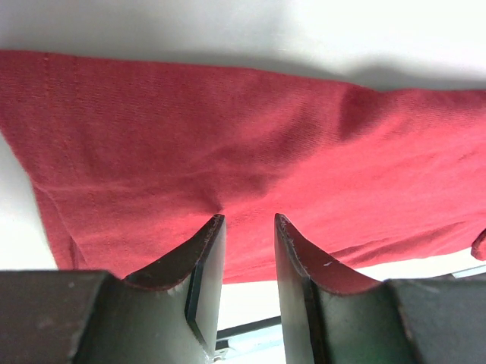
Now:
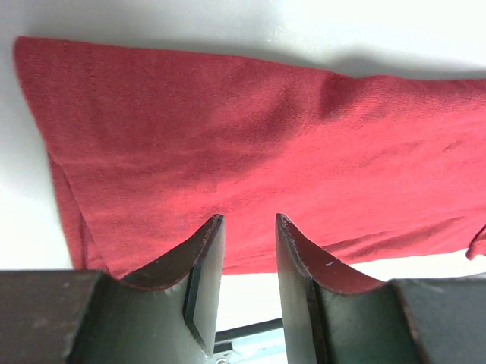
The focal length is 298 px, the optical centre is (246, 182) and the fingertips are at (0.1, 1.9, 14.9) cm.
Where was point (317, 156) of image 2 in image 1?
[330, 173]
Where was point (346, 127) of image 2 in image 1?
[365, 146]
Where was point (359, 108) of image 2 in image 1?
[382, 126]
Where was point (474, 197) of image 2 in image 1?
[480, 202]
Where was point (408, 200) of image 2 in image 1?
[416, 208]
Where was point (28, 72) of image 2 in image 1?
[1, 95]
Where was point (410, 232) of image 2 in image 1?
[413, 237]
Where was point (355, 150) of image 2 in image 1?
[369, 165]
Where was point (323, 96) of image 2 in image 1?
[343, 114]
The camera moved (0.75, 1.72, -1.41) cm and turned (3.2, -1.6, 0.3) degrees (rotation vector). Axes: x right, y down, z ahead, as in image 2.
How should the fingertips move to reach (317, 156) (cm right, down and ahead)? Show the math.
Match in image 1: (330, 173)
Lens distortion: small
With the camera's turn undone = (330, 173) rotated by (-3.2, 1.6, -0.3) degrees = (339, 189)
Shift in y = 189 - 156 = 33 px
Pixels from centre = 189 - 182 = 7 px
Depth = (focal length · move down - pixels from centre · move ahead) / shift = (298 · 1.72 - 7 · (-1.41)) / 33 = (512.56 - (-9.87)) / 33 = 522.43 / 33 = 15.8 cm
Right of the camera = (x - centre x) · depth / focal length = (317 - 246) · 15.8 / 298 = 3.8 cm
Down from the camera = (y - centre y) · depth / focal length = (156 - 182) · 15.8 / 298 = -1.4 cm
Offset = (right, down, depth) - fingertips = (3.8, -1.4, 15.8) - (0.1, 1.9, 14.9) = (3.7, -3.3, 0.9) cm
Would closing now pinch that exact spot? no
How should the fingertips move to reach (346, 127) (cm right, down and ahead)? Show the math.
Match in image 1: (365, 146)
Lens distortion: small
With the camera's turn undone = (365, 146) rotated by (-3.2, 1.6, -0.3) degrees = (374, 162)
Shift in y = 162 - 127 = 35 px
Pixels from centre = 162 - 182 = -20 px
Depth = (focal length · move down - pixels from centre · move ahead) / shift = (298 · 1.72 - (-20) · (-1.41)) / 35 = (512.56 - 28.2) / 35 = 484.36 / 35 = 13.8 cm
Right of the camera = (x - centre x) · depth / focal length = (346 - 246) · 13.8 / 298 = 4.6 cm
Down from the camera = (y - centre y) · depth / focal length = (127 - 182) · 13.8 / 298 = -2.5 cm
Offset = (right, down, depth) - fingertips = (4.6, -2.5, 13.8) - (0.1, 1.9, 14.9) = (4.5, -4.4, -1.1) cm
Would closing now pinch that exact spot? no
